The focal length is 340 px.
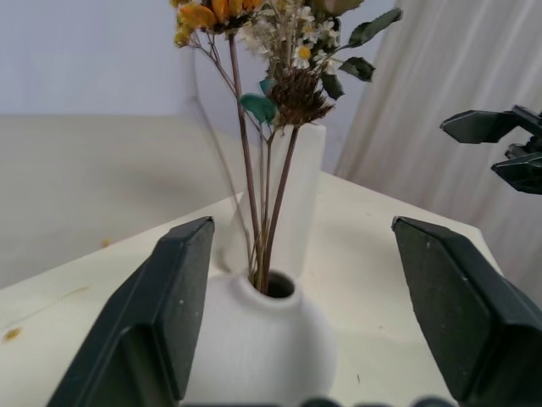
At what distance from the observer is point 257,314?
0.117 meters

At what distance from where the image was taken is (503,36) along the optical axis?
45.67 inches

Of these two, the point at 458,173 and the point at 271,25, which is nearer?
the point at 271,25

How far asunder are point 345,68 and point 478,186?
4.240ft

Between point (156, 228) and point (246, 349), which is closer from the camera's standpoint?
point (246, 349)

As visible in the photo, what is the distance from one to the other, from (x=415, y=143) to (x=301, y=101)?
1.293 metres

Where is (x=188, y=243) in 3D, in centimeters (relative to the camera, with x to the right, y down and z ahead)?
(-1.9, 0.9, 7.7)

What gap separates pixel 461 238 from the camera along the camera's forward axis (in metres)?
0.078

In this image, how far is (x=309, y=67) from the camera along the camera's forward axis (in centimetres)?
23.1

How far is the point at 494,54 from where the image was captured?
118.1 cm

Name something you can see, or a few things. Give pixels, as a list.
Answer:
- stems [278,204]

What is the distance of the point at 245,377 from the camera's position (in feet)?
0.355

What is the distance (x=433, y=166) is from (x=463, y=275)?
143.2cm

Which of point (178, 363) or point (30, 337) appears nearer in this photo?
point (178, 363)

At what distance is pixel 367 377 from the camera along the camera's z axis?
0.226 meters

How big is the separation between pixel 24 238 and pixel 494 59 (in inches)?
57.72

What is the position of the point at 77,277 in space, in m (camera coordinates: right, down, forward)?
(-0.144, 0.053, 0.244)

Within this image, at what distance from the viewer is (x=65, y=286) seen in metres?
0.233
